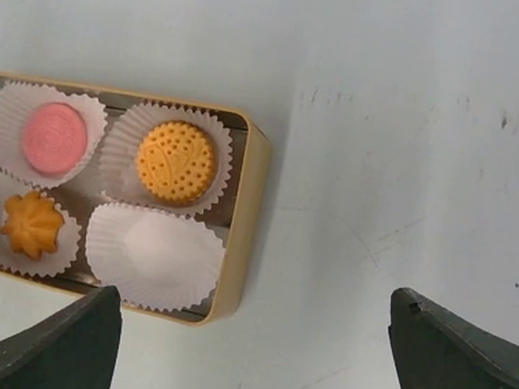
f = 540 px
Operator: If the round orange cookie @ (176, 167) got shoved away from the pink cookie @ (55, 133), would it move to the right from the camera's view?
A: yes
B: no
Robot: A: yes
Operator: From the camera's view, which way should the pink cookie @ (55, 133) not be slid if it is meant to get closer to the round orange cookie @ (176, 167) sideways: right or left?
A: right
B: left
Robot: B: left
